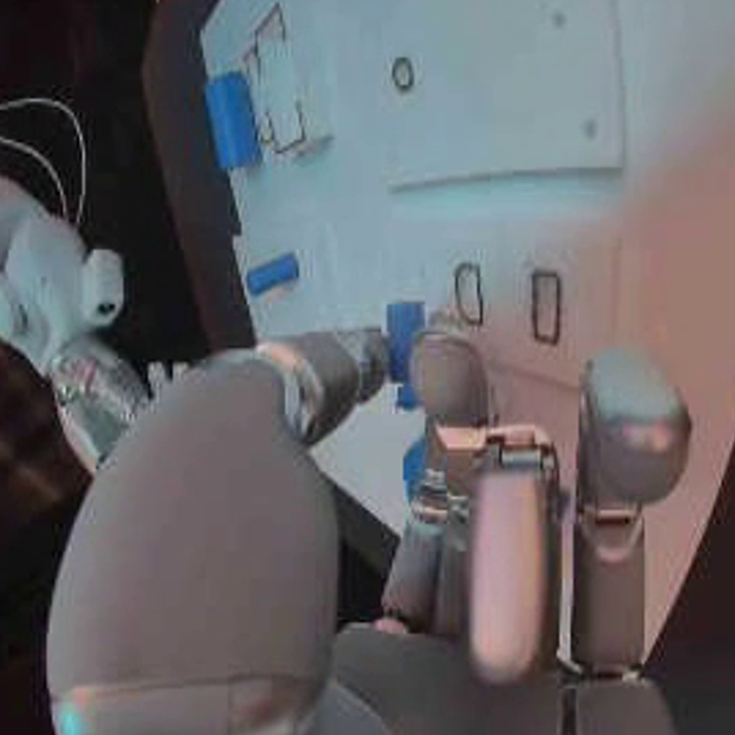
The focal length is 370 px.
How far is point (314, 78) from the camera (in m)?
0.176
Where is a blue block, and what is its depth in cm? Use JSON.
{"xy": [229, 100], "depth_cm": 22.9}
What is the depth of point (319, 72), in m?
0.175
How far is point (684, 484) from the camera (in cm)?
12.0
